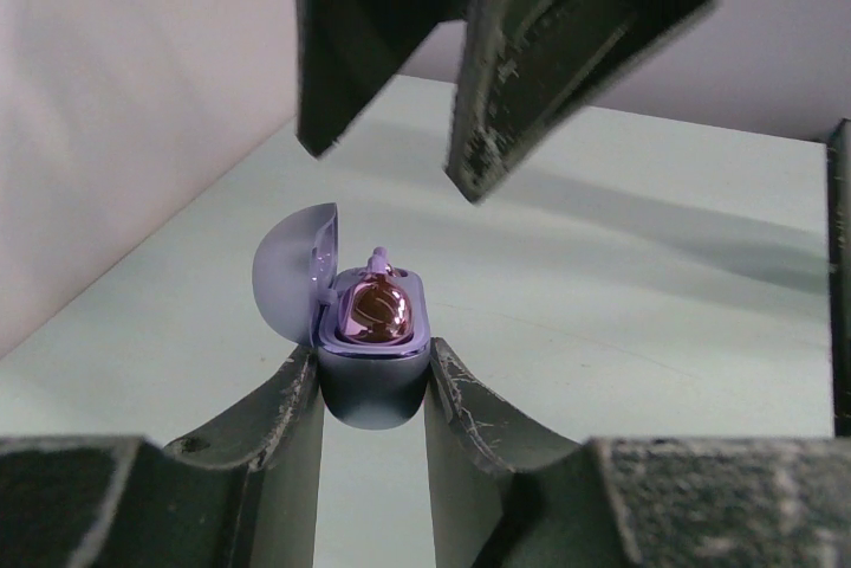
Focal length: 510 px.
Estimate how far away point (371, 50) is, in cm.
19.9
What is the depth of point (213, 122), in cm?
67.2
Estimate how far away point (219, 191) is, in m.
0.681
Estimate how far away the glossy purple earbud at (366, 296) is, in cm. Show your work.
True size ≈ 1.5 cm
Edges: (343, 296), (408, 296)
Apparent size = 408 - 343 = 65 px
Distance from the camera = focal length × true size / apparent size = 510 × 1.5 / 65 = 11.8 cm
